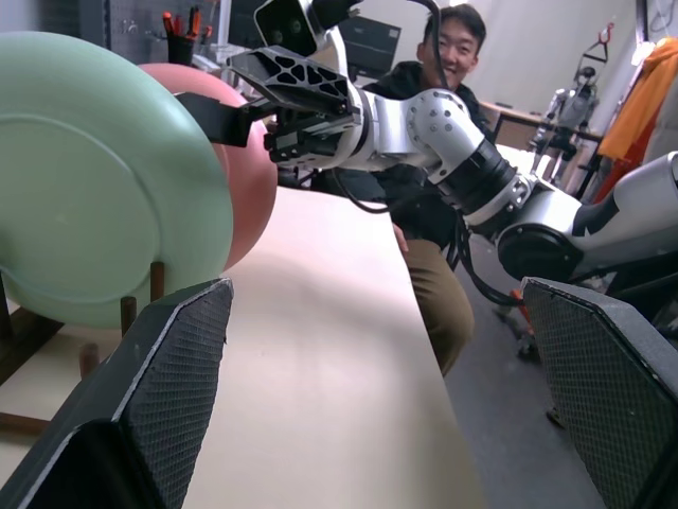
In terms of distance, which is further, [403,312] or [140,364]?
[403,312]

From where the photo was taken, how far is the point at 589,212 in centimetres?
34.1

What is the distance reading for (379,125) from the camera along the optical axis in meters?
0.344

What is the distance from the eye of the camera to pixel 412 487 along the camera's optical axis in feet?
0.883

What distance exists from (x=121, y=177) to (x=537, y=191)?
0.326 meters

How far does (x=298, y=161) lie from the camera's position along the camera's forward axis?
317 millimetres

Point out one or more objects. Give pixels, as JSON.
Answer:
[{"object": "person", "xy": [423, 63]}]

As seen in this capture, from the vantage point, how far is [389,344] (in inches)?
15.51

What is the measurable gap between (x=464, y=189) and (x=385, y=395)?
0.612 feet

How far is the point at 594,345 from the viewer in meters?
0.073

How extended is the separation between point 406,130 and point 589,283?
0.212 meters

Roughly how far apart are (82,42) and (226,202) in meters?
0.113

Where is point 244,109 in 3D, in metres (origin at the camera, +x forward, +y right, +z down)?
(0.286, -0.066, -0.103)

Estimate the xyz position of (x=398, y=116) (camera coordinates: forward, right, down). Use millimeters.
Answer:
(354, 51, -122)

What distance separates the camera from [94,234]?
0.810ft

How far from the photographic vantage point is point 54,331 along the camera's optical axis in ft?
1.023

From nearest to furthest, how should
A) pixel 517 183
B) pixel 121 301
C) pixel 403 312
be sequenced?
pixel 121 301, pixel 517 183, pixel 403 312
